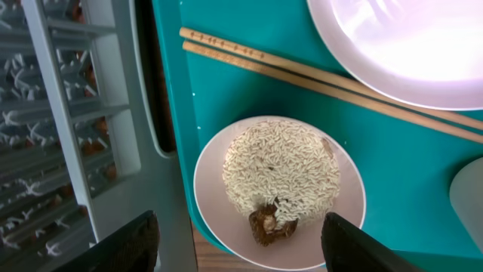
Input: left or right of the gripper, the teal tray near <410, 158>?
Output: right
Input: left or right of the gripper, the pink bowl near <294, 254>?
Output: right
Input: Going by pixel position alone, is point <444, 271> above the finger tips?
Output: no
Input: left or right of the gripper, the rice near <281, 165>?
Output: right
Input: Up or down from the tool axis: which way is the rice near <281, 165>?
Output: down
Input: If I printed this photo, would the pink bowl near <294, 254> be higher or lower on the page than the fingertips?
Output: lower
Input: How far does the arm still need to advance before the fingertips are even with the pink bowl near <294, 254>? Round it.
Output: roughly 6cm
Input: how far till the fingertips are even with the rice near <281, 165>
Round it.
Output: roughly 10cm
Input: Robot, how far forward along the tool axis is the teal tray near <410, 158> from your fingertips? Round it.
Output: roughly 9cm
